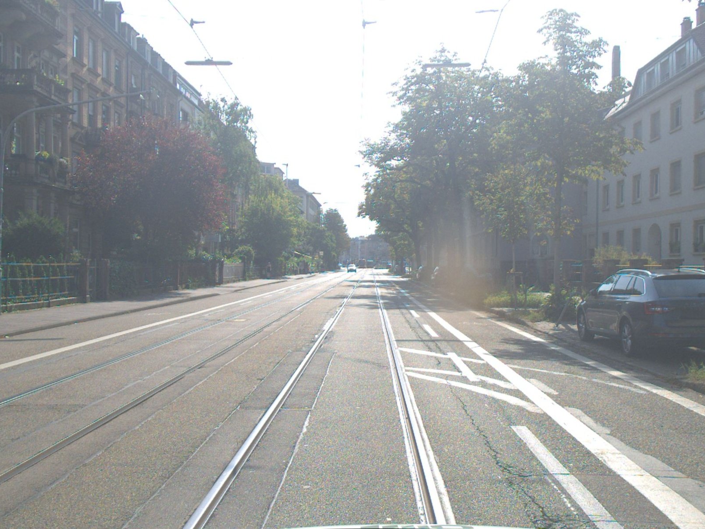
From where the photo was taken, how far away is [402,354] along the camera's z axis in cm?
1240

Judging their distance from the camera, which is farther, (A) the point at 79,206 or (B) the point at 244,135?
(B) the point at 244,135

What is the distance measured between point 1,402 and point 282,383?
3.26 m

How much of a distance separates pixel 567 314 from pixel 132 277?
19.9 m

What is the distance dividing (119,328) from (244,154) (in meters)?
36.4

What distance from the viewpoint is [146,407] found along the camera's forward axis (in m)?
7.76

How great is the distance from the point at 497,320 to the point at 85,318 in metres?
11.9

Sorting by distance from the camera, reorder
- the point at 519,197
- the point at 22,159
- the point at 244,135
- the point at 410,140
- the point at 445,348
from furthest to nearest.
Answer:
the point at 244,135, the point at 410,140, the point at 22,159, the point at 519,197, the point at 445,348

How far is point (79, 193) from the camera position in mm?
38601

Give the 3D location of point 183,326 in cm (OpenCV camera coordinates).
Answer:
(-422, 149, 1794)

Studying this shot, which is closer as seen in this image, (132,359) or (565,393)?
(565,393)

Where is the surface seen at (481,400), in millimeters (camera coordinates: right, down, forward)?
(1488, 1493, 8146)

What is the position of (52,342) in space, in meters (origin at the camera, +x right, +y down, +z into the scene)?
(-6.07, 1.50, 14.64)

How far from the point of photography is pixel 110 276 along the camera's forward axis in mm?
28925

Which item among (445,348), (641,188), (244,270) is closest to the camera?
(445,348)

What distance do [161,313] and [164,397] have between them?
52.2 feet

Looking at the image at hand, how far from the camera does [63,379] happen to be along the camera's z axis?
983 cm

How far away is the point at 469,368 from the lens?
1052 centimetres

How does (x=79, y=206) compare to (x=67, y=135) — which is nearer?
(x=67, y=135)

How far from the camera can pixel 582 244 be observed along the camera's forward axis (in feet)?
168

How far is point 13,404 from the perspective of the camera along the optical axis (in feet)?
26.1

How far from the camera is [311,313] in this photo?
75.6 ft

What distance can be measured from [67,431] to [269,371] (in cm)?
396
